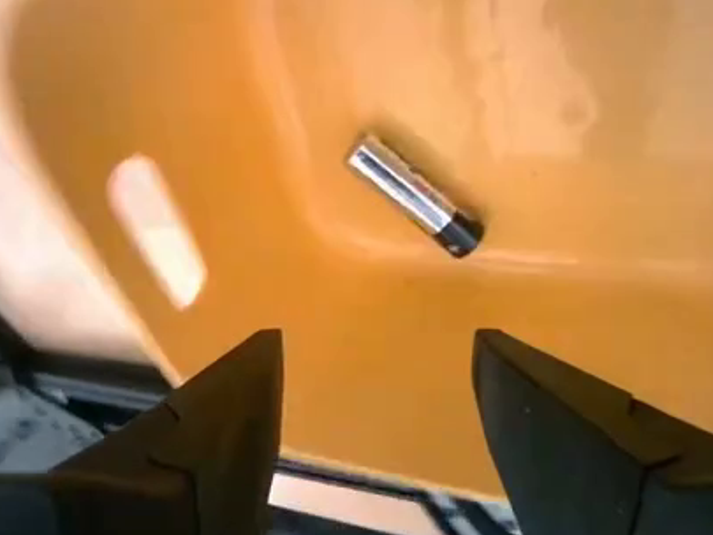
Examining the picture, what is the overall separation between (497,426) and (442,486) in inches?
2.52

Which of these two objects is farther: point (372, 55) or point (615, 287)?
point (615, 287)

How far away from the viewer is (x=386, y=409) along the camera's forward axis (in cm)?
17.4

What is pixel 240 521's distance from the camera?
7.7 centimetres

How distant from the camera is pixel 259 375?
85mm

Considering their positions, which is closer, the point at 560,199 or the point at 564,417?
the point at 564,417

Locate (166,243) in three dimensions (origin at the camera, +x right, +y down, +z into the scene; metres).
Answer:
(-0.083, -0.010, 0.244)

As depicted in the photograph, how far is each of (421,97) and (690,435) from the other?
0.119m

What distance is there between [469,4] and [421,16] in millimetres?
13

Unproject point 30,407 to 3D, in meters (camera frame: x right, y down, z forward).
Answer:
(-0.214, 0.092, 0.366)

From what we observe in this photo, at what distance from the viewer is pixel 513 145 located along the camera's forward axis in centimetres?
16.6

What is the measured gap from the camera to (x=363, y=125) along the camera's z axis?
0.175m

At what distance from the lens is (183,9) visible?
0.426 ft

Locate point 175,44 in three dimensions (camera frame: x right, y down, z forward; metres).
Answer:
(-0.043, -0.052, 0.132)

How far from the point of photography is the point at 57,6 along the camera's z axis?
9.8 cm

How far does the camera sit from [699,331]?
16.8cm

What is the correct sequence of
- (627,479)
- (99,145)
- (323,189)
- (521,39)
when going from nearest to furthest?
(627,479), (99,145), (521,39), (323,189)

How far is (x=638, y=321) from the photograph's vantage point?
176 millimetres

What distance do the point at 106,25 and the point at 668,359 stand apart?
16.7 centimetres

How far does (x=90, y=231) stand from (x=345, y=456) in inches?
3.65

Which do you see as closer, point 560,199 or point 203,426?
point 203,426

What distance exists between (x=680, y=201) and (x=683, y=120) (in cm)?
2.5

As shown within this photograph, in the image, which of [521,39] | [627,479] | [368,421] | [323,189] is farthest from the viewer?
[323,189]
